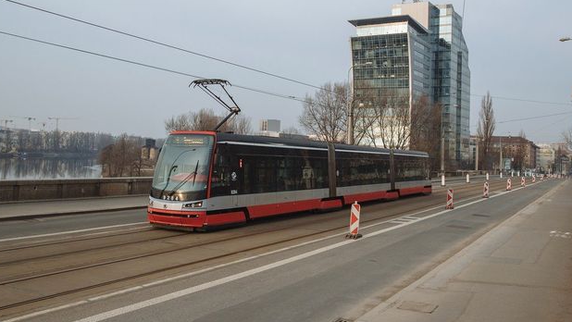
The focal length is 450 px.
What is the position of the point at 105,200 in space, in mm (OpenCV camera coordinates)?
(-8252, 1795, 20833)

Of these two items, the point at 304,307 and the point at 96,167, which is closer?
the point at 304,307

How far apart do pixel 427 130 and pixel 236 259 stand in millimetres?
63347

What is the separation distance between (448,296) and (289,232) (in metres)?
7.30

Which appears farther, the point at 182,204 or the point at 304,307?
the point at 182,204

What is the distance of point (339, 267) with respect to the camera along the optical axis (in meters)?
8.94

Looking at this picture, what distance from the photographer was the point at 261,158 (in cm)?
1531

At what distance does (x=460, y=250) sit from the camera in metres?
11.1

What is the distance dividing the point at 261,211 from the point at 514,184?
159ft

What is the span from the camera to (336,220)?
16.6 meters

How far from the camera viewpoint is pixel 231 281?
7648 millimetres

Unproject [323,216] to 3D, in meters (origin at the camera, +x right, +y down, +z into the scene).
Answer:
(1.50, 2.20, 18.19)

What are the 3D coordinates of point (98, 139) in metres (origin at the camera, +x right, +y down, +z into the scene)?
(-25.26, -2.93, 61.58)

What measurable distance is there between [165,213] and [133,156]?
190ft

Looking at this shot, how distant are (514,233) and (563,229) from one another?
254cm

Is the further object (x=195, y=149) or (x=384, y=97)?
(x=384, y=97)

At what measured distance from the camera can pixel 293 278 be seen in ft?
26.1

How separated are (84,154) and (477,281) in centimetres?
4461

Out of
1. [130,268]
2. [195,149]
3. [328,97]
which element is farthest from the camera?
[328,97]

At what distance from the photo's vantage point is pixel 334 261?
9.52 meters

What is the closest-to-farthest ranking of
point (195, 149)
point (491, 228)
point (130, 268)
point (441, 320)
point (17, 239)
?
point (441, 320)
point (130, 268)
point (17, 239)
point (195, 149)
point (491, 228)

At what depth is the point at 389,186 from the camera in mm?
25597

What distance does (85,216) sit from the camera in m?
16.1
